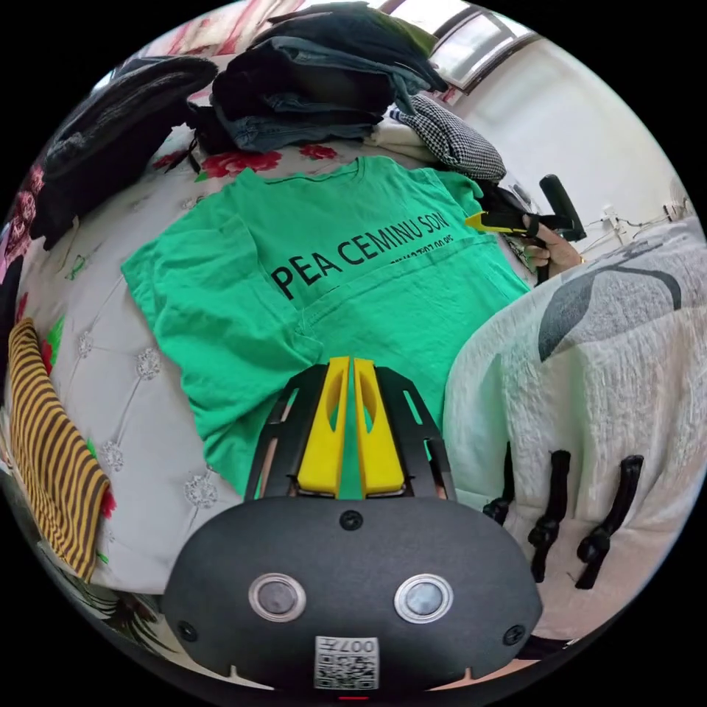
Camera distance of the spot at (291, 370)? Approx. 210 mm.
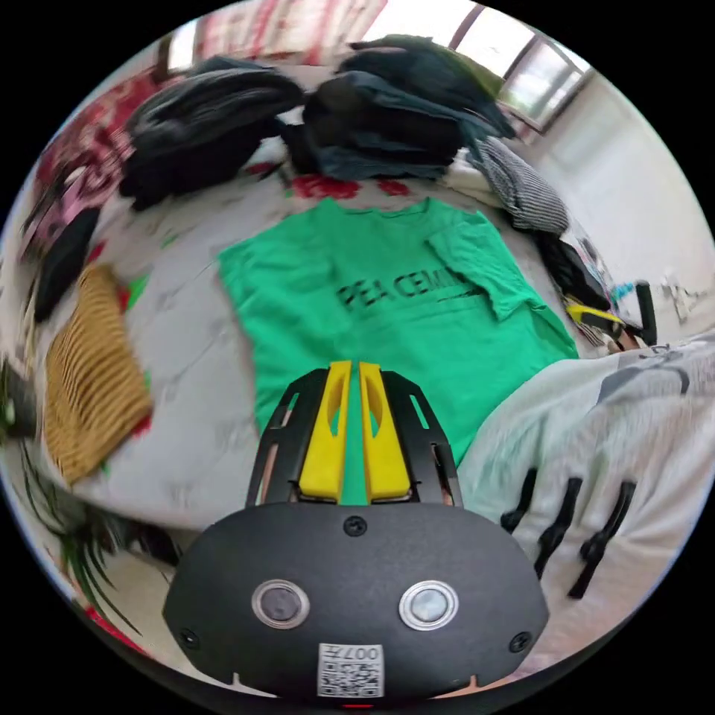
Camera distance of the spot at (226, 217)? Approx. 332 mm.
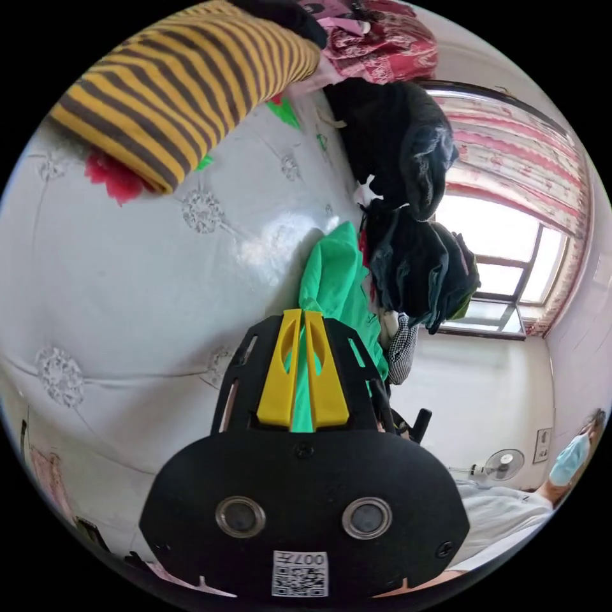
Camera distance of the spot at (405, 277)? Approx. 625 mm.
